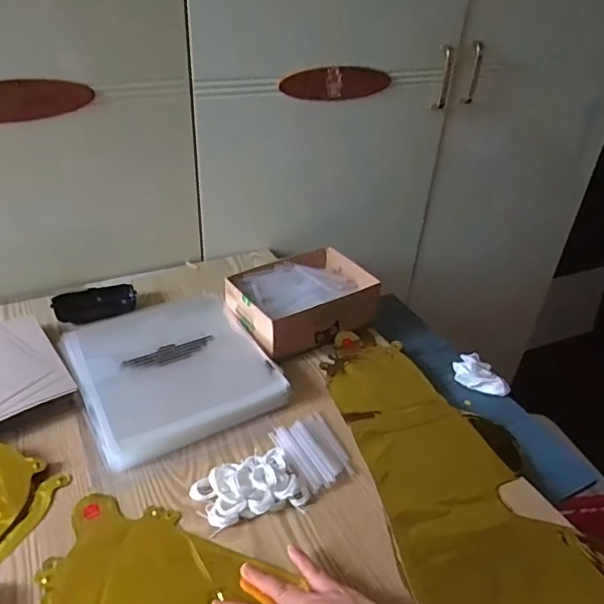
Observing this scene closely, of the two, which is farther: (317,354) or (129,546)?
(317,354)

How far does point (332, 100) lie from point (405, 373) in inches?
18.53

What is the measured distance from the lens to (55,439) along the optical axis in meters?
0.576

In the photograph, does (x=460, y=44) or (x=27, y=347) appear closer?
(x=27, y=347)

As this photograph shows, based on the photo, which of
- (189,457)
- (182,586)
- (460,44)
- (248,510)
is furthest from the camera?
(460,44)

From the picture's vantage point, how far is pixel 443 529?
51.2 cm

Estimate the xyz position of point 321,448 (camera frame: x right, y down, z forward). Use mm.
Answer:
(21, 160, 579)

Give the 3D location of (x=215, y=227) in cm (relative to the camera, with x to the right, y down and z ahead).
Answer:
(-14.8, -12.7, 90.5)

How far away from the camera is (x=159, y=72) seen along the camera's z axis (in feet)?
4.776

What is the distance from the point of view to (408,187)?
1044 millimetres

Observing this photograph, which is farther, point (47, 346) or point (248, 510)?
point (47, 346)

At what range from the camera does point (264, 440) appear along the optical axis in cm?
58.7

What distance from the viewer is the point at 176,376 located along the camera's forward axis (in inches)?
25.01

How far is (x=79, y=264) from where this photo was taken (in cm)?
87.0

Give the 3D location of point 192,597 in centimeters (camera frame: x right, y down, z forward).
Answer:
(-9.3, 25.0, 44.7)

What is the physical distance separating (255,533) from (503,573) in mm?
228

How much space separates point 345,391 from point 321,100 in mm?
483

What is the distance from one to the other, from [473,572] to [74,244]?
0.730 metres

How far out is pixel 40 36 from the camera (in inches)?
52.43

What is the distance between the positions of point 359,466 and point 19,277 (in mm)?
612

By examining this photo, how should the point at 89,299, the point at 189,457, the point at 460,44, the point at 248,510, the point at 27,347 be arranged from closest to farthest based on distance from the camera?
the point at 248,510 → the point at 189,457 → the point at 27,347 → the point at 89,299 → the point at 460,44

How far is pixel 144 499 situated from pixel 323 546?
180 millimetres

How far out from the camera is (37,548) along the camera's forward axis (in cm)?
47.5
